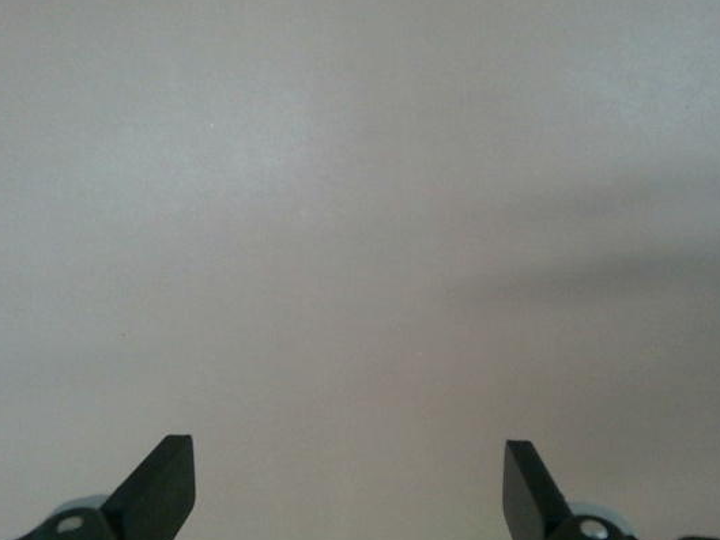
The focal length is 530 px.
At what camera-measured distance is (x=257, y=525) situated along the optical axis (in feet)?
2.201

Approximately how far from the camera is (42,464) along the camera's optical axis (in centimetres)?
67.5

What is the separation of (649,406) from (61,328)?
70.3 centimetres

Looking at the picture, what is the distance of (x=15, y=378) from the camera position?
655 mm

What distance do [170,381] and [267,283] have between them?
0.173 m

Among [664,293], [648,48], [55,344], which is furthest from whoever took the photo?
[55,344]

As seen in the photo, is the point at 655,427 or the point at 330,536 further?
the point at 330,536

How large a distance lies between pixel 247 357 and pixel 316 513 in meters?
0.220

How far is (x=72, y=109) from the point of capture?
58.8 cm

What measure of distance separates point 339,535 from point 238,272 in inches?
13.99

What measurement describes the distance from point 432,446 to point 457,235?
25.8 cm

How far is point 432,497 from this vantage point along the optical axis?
64.6 cm

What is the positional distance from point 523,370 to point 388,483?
8.53 inches

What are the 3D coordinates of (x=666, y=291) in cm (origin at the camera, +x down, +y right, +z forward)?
(2.5, 34.6, 57.8)

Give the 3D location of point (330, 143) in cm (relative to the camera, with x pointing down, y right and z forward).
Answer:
(-13.7, -3.2, 57.5)

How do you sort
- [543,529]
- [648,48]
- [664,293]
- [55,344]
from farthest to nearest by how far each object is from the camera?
[55,344] > [664,293] > [648,48] > [543,529]

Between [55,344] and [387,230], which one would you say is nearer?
[387,230]

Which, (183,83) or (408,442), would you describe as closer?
(183,83)

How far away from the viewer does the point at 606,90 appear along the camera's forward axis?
1.781 feet

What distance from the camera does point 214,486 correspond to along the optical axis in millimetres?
664

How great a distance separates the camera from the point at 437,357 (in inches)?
24.09

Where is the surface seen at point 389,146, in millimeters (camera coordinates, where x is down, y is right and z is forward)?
(-134, 33, 571)

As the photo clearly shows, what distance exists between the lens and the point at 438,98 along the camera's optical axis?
0.557m
